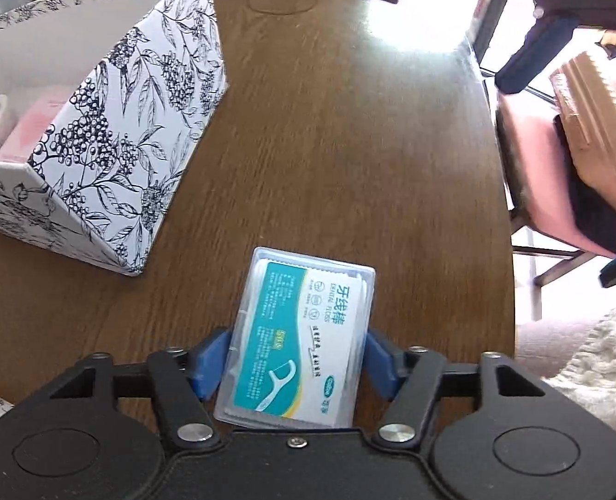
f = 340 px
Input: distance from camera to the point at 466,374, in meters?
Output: The depth is 0.090 meters.
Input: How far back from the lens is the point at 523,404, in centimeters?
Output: Maybe 6.1 centimeters.
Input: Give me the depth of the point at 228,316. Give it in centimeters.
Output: 15.7 centimeters, roughly.
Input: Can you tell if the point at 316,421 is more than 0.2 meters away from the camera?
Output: No
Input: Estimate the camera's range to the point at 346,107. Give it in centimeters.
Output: It's 21.1 centimeters away.
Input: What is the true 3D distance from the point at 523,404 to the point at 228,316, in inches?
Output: 5.1 inches or so.
